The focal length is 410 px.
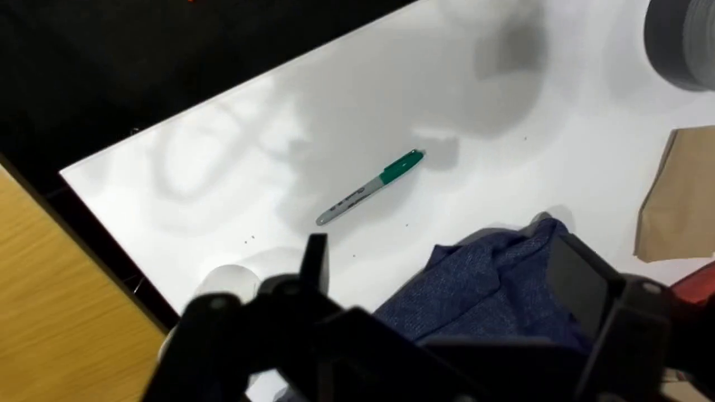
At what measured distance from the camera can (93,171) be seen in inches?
15.83

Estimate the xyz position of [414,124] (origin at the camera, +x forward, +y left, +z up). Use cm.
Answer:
(41.9, -5.5, 8.1)

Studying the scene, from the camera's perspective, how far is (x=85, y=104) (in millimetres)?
1073

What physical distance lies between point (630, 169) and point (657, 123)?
0.183 ft

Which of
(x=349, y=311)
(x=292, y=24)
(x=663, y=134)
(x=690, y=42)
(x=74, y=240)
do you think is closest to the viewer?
(x=349, y=311)

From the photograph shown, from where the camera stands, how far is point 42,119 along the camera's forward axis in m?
1.07

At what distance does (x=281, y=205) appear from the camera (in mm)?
440

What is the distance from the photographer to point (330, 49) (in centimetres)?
38.1

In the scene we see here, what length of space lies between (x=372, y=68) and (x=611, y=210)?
1.096 feet

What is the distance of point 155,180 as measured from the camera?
1.354 ft

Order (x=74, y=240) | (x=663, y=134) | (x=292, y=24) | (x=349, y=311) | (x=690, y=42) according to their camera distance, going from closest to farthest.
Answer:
(x=349, y=311) → (x=690, y=42) → (x=74, y=240) → (x=663, y=134) → (x=292, y=24)

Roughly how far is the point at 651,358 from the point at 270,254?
1.360 ft

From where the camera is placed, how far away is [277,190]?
43.2 centimetres

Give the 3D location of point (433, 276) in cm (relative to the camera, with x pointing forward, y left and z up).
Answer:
(46.4, -8.3, -8.4)

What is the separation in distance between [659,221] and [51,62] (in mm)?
1303

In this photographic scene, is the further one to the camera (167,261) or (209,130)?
(167,261)

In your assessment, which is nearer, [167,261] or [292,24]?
[167,261]

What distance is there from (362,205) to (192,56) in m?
0.84

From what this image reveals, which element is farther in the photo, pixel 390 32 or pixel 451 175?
pixel 451 175

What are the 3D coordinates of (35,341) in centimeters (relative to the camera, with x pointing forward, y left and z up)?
(46.1, 36.5, -15.7)

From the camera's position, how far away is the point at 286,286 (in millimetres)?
115

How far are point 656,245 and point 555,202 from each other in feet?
0.51

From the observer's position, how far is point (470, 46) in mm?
394
